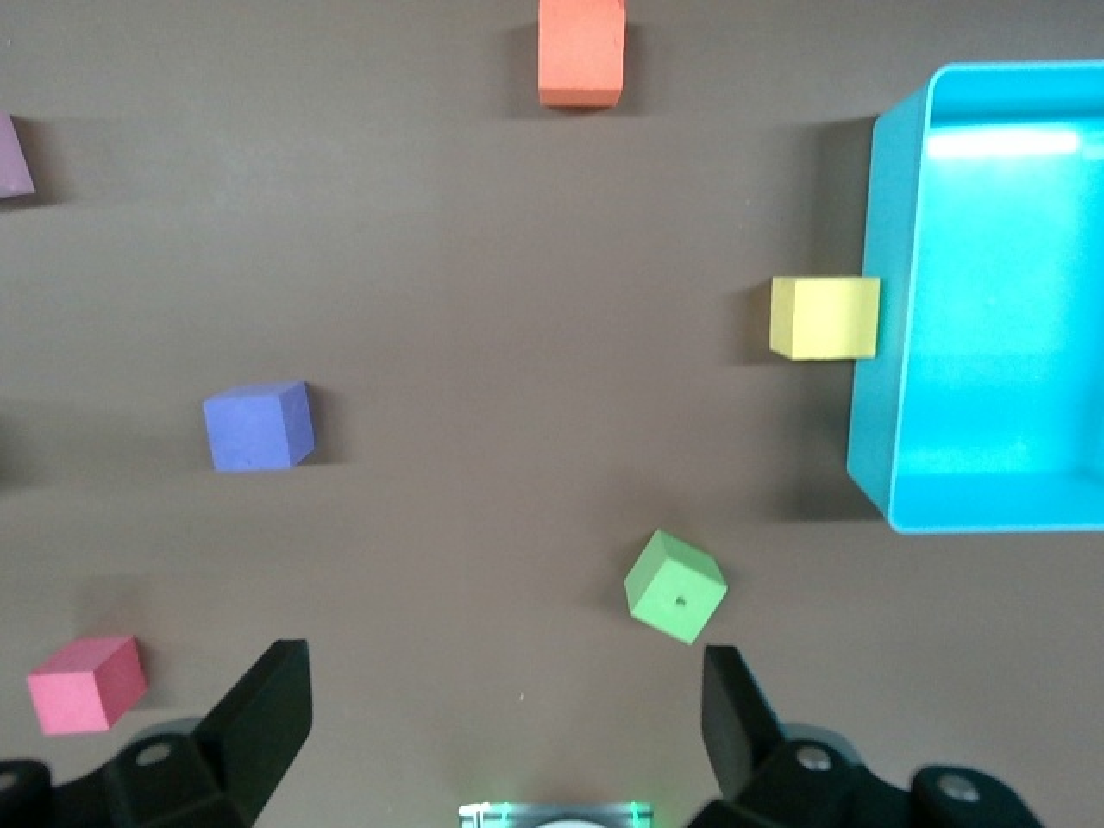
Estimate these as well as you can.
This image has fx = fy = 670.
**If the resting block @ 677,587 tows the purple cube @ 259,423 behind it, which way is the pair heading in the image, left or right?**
right

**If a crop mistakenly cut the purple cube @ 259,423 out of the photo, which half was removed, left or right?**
left

